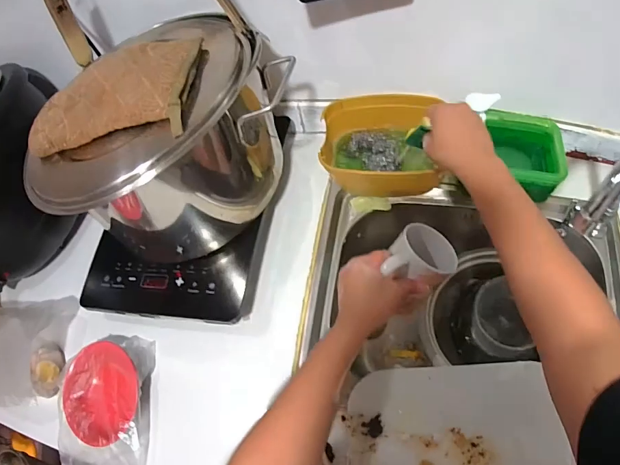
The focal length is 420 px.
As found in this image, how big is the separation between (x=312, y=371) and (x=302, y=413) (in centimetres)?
4.6

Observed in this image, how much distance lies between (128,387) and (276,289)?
0.251 metres

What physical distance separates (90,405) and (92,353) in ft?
0.248

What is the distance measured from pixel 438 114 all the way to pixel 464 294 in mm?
345

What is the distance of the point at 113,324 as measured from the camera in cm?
60.2

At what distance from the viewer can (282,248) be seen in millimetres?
614

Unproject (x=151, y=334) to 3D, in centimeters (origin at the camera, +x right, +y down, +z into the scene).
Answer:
(-24.0, 13.9, 57.7)

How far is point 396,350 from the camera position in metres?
0.680

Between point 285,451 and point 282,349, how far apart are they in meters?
0.199

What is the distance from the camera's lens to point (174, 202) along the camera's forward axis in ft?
1.833

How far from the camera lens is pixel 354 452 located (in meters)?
0.442

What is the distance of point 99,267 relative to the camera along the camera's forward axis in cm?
58.7

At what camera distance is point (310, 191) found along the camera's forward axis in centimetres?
66.1

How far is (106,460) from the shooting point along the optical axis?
0.462 metres

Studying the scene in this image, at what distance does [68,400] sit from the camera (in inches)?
19.82

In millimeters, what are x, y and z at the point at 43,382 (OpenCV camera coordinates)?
(-439, 208, 540)

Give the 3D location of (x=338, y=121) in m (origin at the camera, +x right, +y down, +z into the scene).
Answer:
(0.038, -0.173, 0.635)
